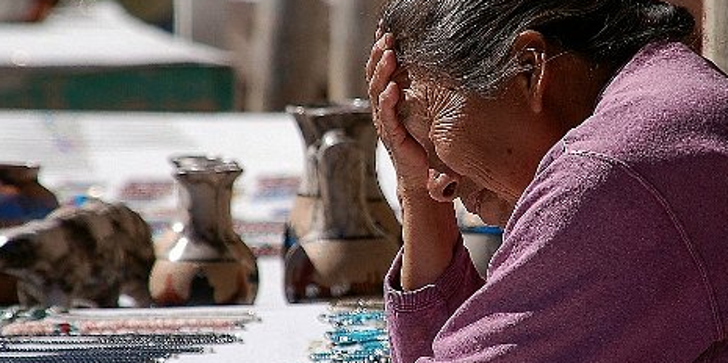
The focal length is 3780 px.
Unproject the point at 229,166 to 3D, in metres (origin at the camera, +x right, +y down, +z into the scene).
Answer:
(-0.27, -0.03, 7.71)

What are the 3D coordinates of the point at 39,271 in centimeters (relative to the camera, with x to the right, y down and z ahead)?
(-63, 18, 742)

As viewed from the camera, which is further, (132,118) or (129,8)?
(129,8)

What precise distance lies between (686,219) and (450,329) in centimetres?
34

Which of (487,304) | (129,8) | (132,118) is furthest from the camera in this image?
(129,8)

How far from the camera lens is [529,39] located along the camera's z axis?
15.2ft

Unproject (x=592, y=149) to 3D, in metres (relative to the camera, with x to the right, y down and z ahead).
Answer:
(0.26, -0.04, 4.34)

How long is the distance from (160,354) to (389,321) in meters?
1.33

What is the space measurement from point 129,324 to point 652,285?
2924mm

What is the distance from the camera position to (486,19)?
472 cm

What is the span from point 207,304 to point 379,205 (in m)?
0.45

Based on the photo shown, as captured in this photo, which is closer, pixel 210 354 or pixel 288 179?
pixel 210 354

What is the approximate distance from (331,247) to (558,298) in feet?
10.7

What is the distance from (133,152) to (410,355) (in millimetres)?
6417

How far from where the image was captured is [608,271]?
169 inches

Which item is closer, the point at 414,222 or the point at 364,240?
the point at 414,222

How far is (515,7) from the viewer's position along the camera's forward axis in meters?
4.70

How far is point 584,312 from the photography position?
430 cm

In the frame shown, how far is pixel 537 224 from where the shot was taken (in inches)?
170

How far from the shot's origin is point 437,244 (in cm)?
531

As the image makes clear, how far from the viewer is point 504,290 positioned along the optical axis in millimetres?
4356

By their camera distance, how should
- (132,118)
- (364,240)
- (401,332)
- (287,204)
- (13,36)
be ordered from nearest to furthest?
(401,332) → (364,240) → (287,204) → (132,118) → (13,36)

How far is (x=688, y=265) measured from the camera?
171 inches
